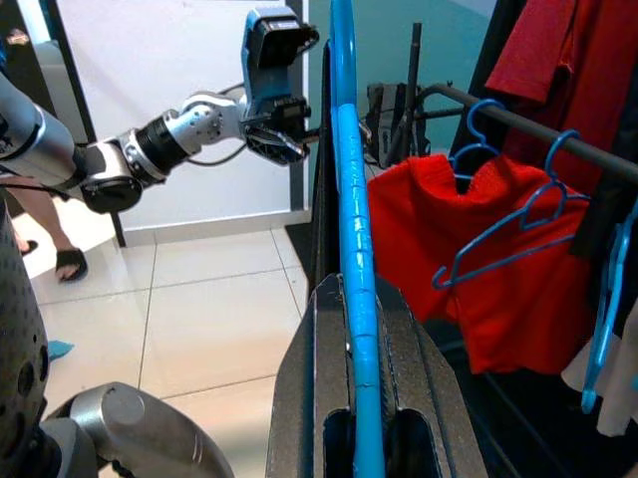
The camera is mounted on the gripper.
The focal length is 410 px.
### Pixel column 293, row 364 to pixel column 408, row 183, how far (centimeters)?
The Euclidean distance from pixel column 293, row 364 to pixel column 408, row 183 measures 59.0 cm.

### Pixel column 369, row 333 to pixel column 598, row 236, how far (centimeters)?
The Euclidean distance from pixel column 369, row 333 to pixel column 598, row 236 measures 51.9 cm.

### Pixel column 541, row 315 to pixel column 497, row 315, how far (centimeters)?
The Euclidean distance from pixel column 541, row 315 to pixel column 497, row 315 measures 6.2 cm.

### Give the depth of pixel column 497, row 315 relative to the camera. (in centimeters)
Pixel column 497, row 315 is at a depth of 63.5 cm.

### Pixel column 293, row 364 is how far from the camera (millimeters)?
Relative to the camera, pixel column 293, row 364 sits at a depth of 71 mm.

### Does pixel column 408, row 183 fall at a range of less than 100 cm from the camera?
Yes.

